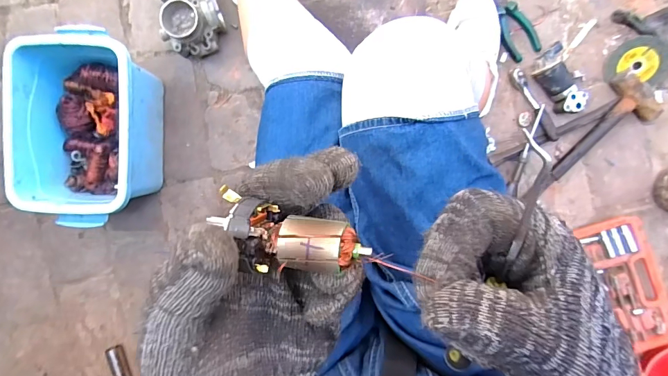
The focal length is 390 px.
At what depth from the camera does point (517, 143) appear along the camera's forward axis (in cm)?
72.1

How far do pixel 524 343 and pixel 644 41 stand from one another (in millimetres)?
781

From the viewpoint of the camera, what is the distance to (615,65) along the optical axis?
694mm

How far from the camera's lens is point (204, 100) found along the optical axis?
72.5 cm

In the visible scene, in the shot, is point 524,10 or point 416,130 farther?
point 524,10

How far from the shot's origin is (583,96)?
0.680 meters

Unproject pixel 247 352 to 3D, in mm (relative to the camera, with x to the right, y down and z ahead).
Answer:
(-40, 75, 177)

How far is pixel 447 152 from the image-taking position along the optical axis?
11.68 inches

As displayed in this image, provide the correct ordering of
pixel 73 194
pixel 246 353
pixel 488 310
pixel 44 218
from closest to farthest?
1. pixel 488 310
2. pixel 246 353
3. pixel 73 194
4. pixel 44 218

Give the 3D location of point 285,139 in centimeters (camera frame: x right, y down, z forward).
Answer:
(-4.8, -4.8, 38.5)

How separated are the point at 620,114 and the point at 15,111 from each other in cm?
99.9

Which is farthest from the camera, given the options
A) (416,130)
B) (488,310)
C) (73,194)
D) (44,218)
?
(44,218)

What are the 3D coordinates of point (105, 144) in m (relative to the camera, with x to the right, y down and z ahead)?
(-0.390, -0.074, 0.661)

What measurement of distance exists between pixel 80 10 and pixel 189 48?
235 millimetres

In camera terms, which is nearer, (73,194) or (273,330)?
(273,330)

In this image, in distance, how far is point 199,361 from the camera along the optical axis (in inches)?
6.25

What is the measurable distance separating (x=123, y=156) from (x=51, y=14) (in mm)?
360

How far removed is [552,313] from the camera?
0.492ft

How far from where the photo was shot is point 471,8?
0.678m

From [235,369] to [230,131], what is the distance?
611 millimetres

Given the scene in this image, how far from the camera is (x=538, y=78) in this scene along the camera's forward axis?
0.695m

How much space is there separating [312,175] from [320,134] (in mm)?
221
